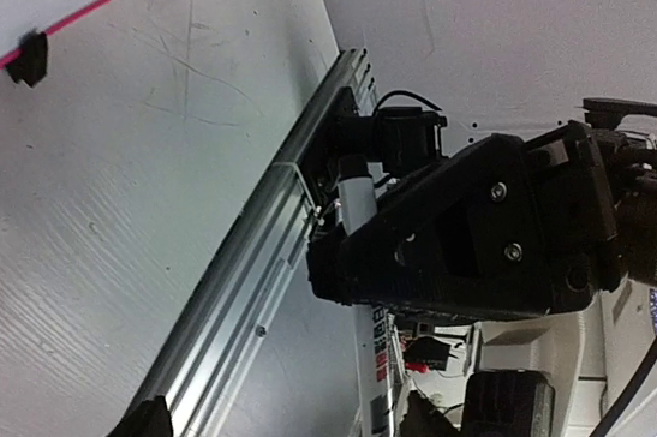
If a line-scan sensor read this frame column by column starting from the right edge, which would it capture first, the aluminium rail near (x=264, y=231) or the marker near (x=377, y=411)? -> the marker
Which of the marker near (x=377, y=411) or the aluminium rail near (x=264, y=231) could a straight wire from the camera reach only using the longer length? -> the aluminium rail
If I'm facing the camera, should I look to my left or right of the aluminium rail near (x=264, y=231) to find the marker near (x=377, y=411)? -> left
